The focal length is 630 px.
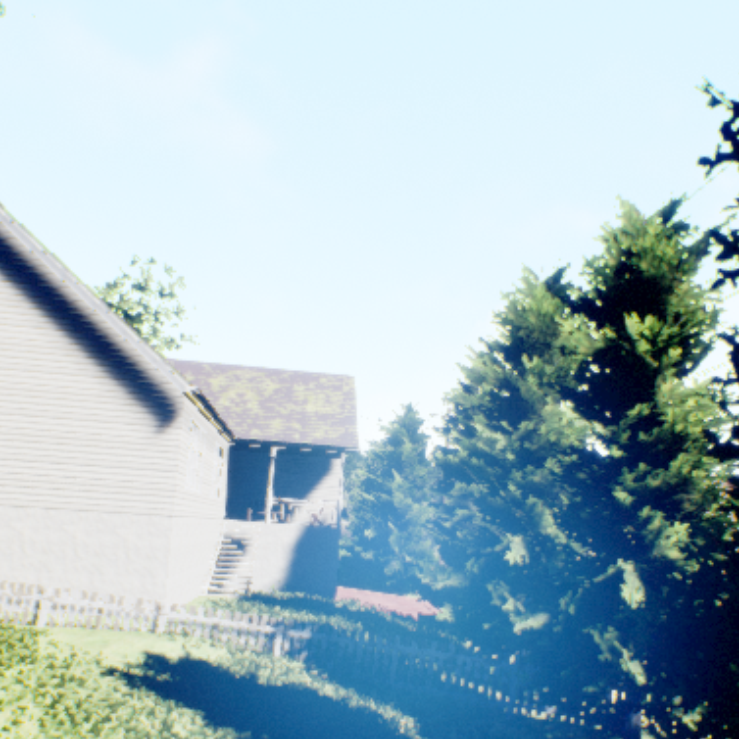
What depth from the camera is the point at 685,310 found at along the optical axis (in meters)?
11.8

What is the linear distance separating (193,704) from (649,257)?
10773 mm

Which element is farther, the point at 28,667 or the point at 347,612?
the point at 347,612

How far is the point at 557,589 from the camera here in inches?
432

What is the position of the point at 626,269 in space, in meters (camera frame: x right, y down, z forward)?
(4.71, -1.72, 11.83)

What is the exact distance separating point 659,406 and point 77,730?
34.9 ft

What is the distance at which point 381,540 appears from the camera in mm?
39804

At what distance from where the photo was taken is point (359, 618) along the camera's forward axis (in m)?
17.6

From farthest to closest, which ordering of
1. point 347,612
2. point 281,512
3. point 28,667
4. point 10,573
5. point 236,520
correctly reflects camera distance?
point 281,512
point 236,520
point 347,612
point 10,573
point 28,667

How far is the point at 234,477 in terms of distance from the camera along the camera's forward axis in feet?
94.0

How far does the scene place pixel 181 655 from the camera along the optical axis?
12.2 meters

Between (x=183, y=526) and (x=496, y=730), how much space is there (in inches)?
402

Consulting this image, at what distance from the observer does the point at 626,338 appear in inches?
467

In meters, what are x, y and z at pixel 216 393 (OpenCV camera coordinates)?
(-7.11, 1.32, 29.74)

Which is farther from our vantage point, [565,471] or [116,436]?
[116,436]

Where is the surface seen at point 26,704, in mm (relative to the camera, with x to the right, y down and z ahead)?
(-4805, 4711, 8218)

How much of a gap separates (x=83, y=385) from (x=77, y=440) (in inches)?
57.2

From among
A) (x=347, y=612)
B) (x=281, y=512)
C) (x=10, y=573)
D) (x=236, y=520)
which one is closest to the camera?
(x=10, y=573)

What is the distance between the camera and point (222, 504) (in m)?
25.7

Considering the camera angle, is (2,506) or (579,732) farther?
(2,506)

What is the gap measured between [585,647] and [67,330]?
14.7 metres

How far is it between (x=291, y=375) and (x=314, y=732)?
2401 cm

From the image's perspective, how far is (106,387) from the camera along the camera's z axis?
16758 mm
